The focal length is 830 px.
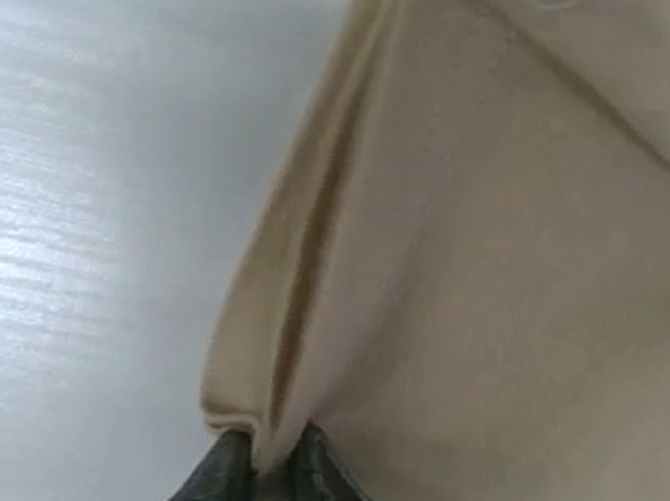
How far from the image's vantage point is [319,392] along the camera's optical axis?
14.4cm

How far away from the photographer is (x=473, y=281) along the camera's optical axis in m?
0.145

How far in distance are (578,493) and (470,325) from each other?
4.2 cm

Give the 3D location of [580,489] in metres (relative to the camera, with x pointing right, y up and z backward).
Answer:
(0.047, -0.046, -0.157)

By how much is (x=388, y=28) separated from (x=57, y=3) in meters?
0.051

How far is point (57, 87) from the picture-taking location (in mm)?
131

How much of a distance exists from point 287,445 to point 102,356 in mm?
36

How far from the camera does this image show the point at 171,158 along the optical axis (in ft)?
0.446

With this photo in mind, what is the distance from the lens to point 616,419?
15.4 cm

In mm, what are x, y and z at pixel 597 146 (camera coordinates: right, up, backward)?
(44, 17, -144)

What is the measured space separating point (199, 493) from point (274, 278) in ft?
0.140

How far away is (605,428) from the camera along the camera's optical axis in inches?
6.08

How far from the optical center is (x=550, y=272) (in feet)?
0.481

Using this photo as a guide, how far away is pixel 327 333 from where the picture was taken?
142 millimetres

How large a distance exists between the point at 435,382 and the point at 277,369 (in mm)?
29

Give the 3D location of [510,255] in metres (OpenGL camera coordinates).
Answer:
(0.030, -0.001, -0.145)

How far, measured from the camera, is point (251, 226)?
14.0 centimetres
